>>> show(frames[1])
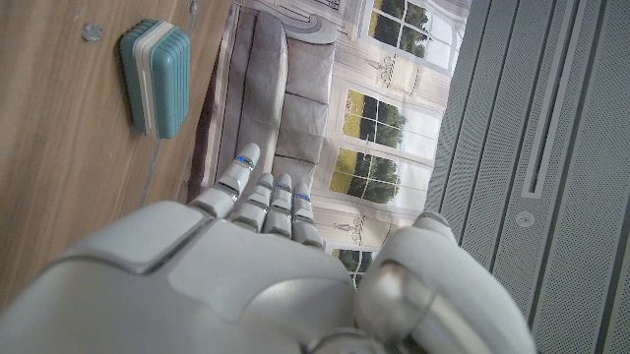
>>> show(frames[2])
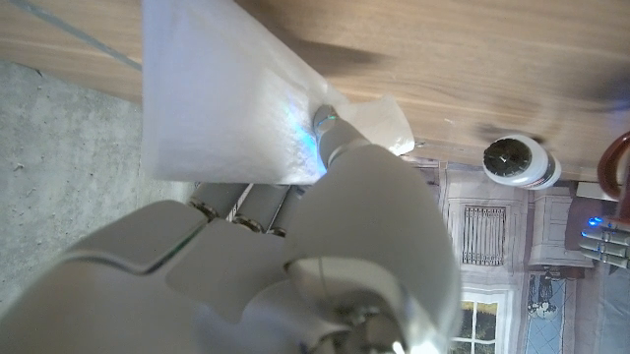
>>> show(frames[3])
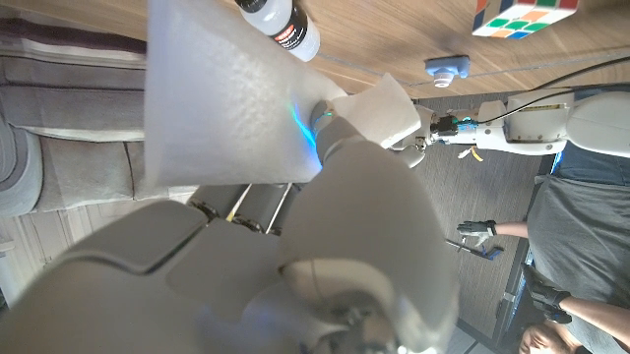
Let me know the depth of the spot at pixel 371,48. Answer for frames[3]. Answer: 45.9 cm
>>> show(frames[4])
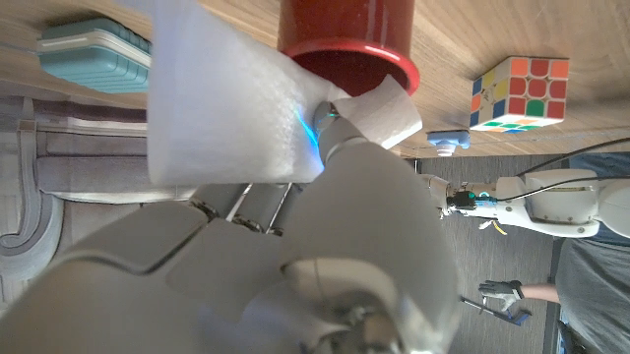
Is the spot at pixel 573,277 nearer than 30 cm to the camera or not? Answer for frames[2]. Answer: No
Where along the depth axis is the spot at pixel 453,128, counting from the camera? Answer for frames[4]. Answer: 47.3 cm
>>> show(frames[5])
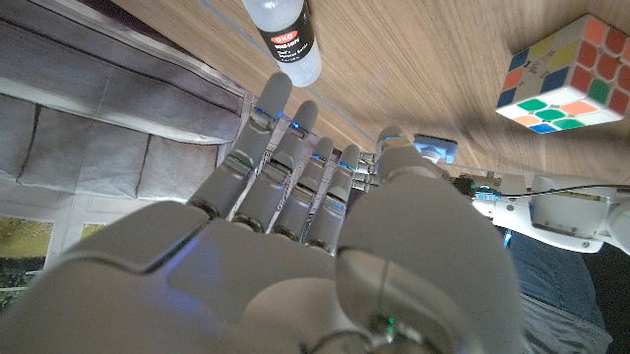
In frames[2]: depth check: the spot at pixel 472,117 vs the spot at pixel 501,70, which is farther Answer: The spot at pixel 472,117
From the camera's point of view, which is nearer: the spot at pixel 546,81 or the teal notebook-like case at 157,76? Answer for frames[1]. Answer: The teal notebook-like case at 157,76
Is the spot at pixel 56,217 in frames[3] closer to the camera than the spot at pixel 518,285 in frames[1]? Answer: Yes
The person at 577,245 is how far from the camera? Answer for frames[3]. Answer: 91.9 cm
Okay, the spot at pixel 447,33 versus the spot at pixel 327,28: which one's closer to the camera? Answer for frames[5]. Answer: The spot at pixel 447,33
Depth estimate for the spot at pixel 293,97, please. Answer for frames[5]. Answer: 57.0 cm
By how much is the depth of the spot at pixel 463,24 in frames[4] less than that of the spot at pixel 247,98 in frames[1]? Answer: 49.6 cm
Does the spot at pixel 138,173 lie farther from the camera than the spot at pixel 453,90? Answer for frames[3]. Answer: No
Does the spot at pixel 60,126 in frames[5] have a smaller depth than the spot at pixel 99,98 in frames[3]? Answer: Yes
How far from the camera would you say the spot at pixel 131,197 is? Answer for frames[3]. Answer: 60.4 cm
